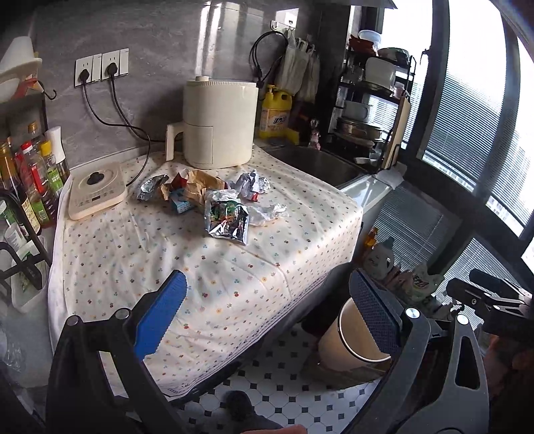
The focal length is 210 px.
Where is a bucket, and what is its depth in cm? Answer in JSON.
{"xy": [347, 347], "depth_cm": 42.6}
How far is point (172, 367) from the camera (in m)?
0.233
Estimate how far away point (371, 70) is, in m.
0.588
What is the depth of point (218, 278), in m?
0.301
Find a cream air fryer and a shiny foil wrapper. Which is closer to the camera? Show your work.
Cream air fryer: pixel (219, 109), depth ~ 46.9 cm
Shiny foil wrapper: pixel (227, 217), depth ~ 36.5 cm
Compare the depths: 36.5 < 46.9
Answer: shiny foil wrapper
